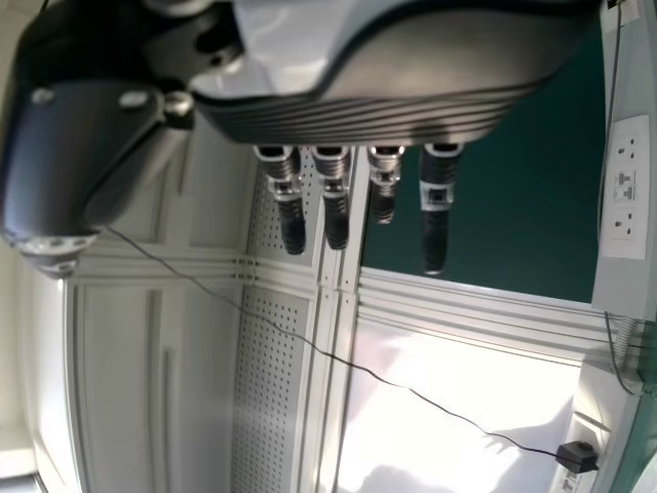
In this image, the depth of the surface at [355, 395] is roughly 825 millimetres.
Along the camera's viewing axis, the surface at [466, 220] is 705 millimetres out.
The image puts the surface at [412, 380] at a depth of 756 millimetres.
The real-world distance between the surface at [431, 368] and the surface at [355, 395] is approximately 197 millimetres.
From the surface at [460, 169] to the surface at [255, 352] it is 680 millimetres.
